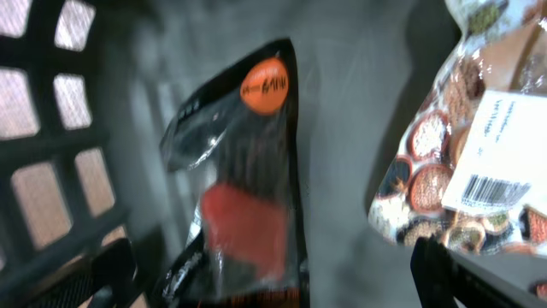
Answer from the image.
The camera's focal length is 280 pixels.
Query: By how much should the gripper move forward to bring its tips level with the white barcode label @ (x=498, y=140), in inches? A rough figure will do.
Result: 1 inch.
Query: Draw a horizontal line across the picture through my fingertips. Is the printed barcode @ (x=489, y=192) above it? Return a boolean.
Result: True.
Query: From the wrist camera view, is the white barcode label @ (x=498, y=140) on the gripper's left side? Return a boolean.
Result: False
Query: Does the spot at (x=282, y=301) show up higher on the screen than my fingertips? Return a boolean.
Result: False.
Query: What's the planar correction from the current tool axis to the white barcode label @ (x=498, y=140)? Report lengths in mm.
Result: 89 millimeters to the right; 30 millimeters up.
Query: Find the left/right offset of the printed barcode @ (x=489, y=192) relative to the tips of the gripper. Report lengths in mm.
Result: 91 millimeters to the right.
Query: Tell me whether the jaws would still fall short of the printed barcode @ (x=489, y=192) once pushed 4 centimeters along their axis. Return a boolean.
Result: False
